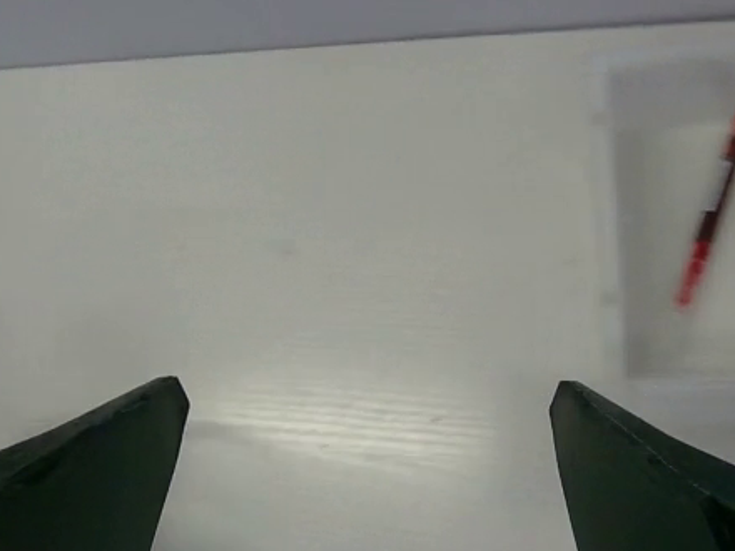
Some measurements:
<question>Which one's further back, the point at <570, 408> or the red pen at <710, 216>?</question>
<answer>the red pen at <710, 216></answer>
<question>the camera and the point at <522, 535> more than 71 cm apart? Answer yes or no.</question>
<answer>no</answer>
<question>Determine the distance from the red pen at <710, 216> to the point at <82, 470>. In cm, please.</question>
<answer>34.8 cm</answer>
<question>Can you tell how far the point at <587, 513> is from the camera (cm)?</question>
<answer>11.9 cm</answer>
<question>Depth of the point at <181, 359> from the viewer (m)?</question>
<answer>0.438 m</answer>
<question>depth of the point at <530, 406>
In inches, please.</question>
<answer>14.3 in</answer>
